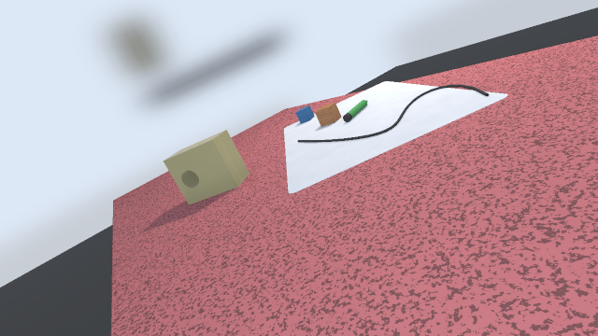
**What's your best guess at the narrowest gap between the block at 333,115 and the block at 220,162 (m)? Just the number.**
0.229

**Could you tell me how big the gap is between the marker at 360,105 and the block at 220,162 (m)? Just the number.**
0.243

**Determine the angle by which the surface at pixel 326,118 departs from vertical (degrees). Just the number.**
0

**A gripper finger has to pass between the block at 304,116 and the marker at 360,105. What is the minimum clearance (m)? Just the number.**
0.204

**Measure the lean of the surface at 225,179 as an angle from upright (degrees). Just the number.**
0

